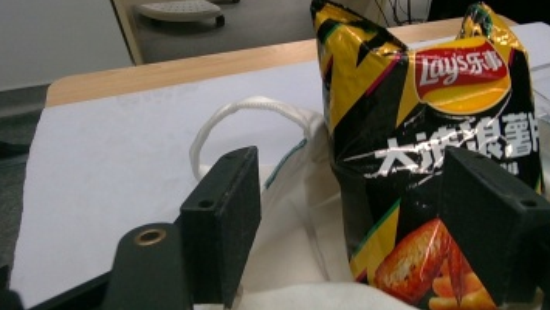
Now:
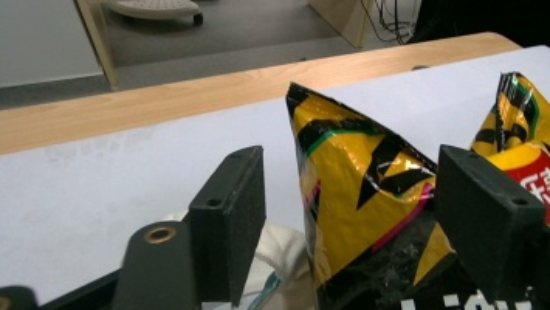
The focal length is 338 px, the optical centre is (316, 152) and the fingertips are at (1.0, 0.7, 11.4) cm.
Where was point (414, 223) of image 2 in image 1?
[392, 72]
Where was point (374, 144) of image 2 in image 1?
[369, 37]
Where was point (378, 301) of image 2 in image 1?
[370, 141]
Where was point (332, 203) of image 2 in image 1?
[340, 67]
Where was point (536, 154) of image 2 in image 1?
[481, 42]
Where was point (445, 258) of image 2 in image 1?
[416, 107]
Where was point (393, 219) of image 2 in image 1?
[379, 69]
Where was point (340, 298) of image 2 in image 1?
[346, 138]
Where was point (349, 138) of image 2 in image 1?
[352, 28]
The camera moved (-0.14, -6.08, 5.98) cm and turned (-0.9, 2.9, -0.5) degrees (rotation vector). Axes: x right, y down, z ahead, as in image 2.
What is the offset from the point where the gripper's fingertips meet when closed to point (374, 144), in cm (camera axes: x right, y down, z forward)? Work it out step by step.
Match in image 1: (369, 37)
Lens distortion: small
Without the rotation = (369, 37) rotated by (0.9, -2.9, 0.5) degrees = (353, 32)
Parallax in y = 32 - 144 = -112 px
Pixels from centre = 32 - 152 = -120 px
Depth = (focal length * move down - pixels from centre * move ahead) / parallax = (338 * (-6.08) - (-120) * 5.98) / (-112) = (-2055.04 - (-717.6)) / (-112) = -1337.44 / (-112) = 11.9 cm
Right of the camera = (x - centre x) * depth / focal length = (374 - 316) * 11.9 / 338 = 2.0 cm
Down from the camera = (y - centre y) * depth / focal length = (144 - 152) * 11.9 / 338 = -0.3 cm
Offset = (right, down, depth) - fingertips = (2.0, -0.3, 11.9) - (1.0, 0.7, 11.4) = (1.0, -1.0, 0.5) cm
Between the fingers? maybe
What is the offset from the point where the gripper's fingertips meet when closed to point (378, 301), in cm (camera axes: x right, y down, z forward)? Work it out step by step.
Match in image 1: (370, 141)
Lens distortion: small
Without the rotation = (370, 141) rotated by (0.9, -2.9, 0.5) degrees = (353, 136)
Parallax in y = 136 - 301 = -165 px
Pixels from centre = 136 - 152 = -16 px
Depth = (focal length * move down - pixels from centre * move ahead) / parallax = (338 * (-6.08) - (-16) * 5.98) / (-165) = (-2055.04 - (-95.68)) / (-165) = -1959.36 / (-165) = 11.9 cm
Right of the camera = (x - centre x) * depth / focal length = (378 - 316) * 11.9 / 338 = 2.2 cm
Down from the camera = (y - centre y) * depth / focal length = (301 - 152) * 11.9 / 338 = 5.2 cm
Offset = (right, down, depth) - fingertips = (2.2, 5.2, 11.9) - (1.0, 0.7, 11.4) = (1.2, 4.5, 0.5) cm
Between the fingers? no
